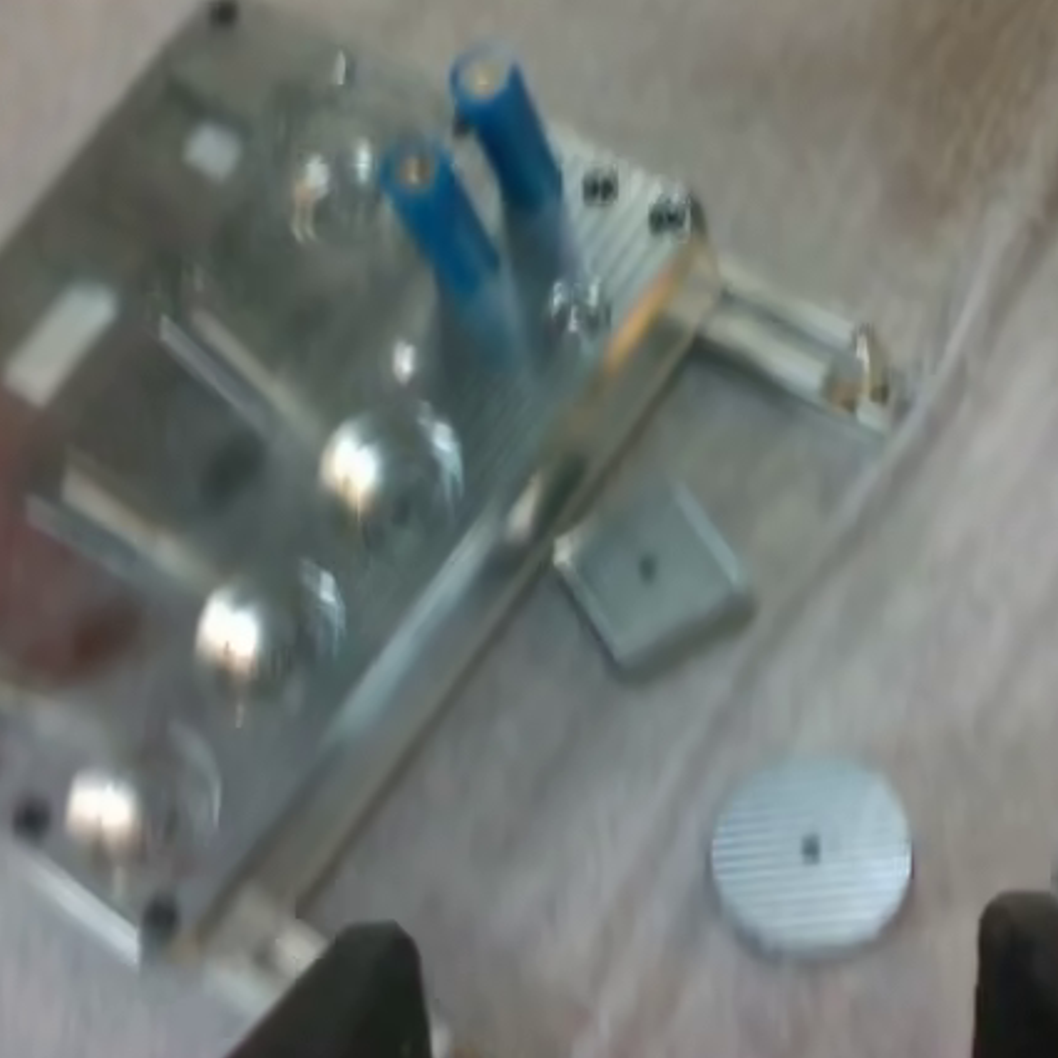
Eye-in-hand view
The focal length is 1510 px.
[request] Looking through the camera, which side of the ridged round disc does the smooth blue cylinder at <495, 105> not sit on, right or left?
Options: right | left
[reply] right
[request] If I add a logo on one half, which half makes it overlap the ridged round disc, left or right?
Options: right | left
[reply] right
